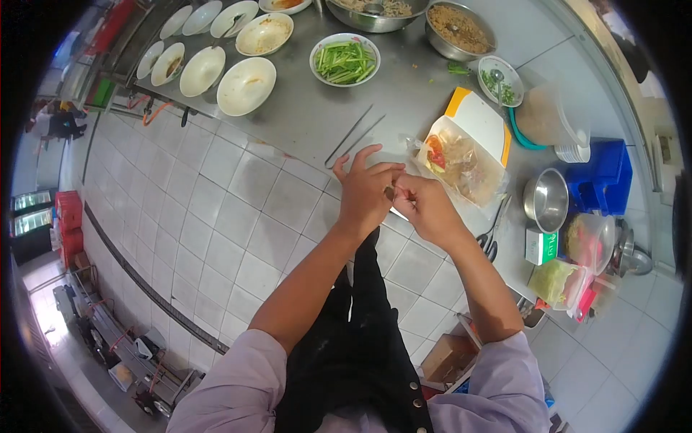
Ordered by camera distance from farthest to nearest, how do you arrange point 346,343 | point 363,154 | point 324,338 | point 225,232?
point 225,232, point 324,338, point 346,343, point 363,154

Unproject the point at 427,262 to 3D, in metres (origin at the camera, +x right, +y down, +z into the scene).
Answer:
(0.496, 0.247, 1.377)

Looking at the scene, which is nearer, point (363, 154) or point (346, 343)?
point (363, 154)

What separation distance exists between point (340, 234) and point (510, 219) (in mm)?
475

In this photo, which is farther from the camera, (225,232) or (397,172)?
(225,232)

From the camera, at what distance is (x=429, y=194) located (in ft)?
1.04

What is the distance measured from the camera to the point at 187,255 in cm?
145.6

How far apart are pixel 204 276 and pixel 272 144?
1.55 meters

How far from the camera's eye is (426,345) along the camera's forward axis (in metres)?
1.47

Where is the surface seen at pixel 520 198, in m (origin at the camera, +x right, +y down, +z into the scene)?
(0.479, -0.075, 0.490)

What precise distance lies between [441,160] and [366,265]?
84.2 centimetres

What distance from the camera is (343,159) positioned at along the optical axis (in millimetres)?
404

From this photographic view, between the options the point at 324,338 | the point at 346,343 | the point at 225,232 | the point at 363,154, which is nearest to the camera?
the point at 363,154

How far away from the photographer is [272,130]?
0.47 meters

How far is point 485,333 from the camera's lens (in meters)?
0.33

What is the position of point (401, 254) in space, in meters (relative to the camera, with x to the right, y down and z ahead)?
(0.314, 0.187, 1.370)

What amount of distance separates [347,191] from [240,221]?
4.060ft

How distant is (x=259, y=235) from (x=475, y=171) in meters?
1.34

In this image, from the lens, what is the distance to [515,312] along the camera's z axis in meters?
0.30

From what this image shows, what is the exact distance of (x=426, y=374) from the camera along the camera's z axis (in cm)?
142.4

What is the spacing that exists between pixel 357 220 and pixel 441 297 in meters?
1.33

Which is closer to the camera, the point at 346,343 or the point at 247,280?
the point at 346,343

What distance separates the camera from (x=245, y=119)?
1.546 ft
